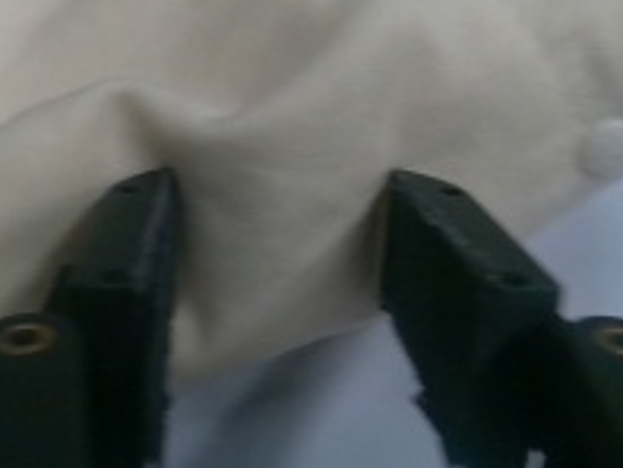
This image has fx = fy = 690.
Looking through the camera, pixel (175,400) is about 110 mm away.
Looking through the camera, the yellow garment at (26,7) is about 116 mm away.
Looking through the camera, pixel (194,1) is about 101 mm away.
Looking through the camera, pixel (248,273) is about 96 mm away.
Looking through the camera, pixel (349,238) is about 98 mm away.
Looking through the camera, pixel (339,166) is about 94 mm away.
